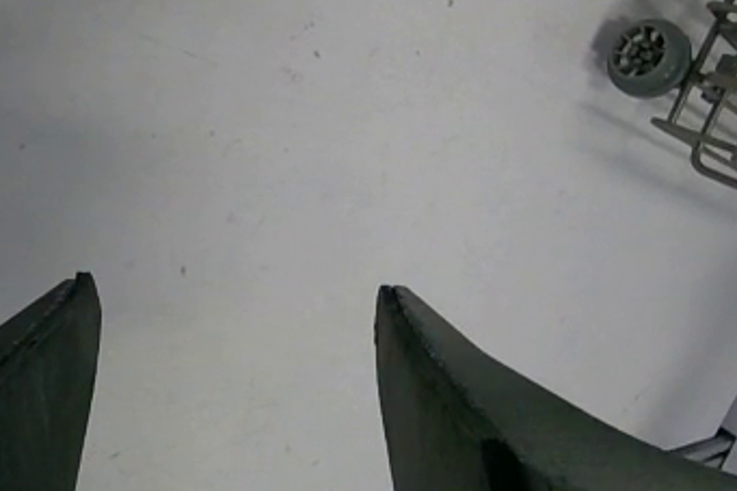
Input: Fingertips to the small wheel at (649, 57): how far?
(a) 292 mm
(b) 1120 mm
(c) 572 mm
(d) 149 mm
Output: (a) 292 mm
